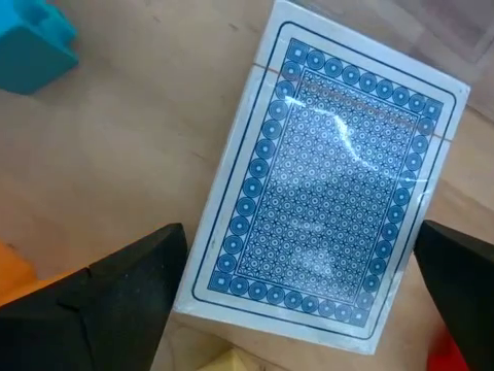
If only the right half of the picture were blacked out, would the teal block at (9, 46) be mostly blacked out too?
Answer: no
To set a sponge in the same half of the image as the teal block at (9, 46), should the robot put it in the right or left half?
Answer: left
